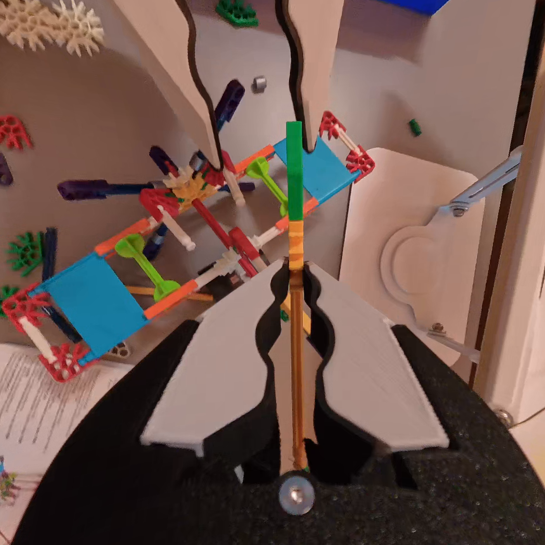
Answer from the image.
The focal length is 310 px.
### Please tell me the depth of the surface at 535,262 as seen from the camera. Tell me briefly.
The camera is 149 mm from the surface at 535,262.

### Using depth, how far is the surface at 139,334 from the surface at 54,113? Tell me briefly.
I'd say 187 mm.

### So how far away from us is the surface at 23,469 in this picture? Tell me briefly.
Roughly 248 mm.

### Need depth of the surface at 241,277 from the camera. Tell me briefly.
That's 264 mm.

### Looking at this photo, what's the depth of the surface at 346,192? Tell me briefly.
Roughly 321 mm from the viewpoint.

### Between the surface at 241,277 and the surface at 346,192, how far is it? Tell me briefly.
I'd say 145 mm.

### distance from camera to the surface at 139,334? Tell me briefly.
Somewhere near 282 mm.

